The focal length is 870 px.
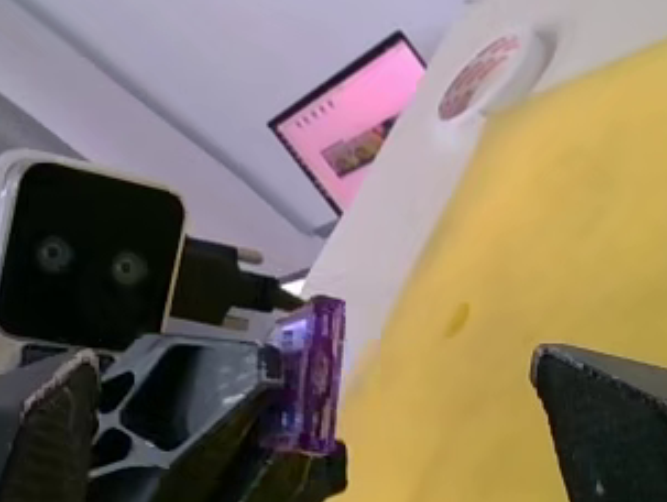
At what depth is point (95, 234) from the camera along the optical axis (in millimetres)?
192

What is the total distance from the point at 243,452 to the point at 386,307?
17.25 inches

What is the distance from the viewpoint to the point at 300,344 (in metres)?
0.11

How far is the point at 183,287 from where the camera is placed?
0.672ft

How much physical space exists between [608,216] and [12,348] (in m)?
0.29

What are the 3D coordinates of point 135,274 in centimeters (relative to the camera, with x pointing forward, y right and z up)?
(19.7, -4.6, -0.5)

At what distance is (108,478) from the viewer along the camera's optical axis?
12.4cm

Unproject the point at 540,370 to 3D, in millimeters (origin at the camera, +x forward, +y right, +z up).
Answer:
(113, 26, -15)

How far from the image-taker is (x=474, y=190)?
54.2 cm

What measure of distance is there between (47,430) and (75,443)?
1.7 centimetres

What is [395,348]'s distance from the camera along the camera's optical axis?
1.573 ft

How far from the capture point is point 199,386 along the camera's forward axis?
12.0cm

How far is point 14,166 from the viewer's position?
186mm

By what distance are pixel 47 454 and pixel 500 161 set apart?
1.578 feet

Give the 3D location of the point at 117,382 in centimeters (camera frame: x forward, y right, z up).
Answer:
(15.3, -3.9, -2.4)

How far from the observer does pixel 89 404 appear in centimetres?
10.2

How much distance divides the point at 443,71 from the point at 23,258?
63.0 centimetres
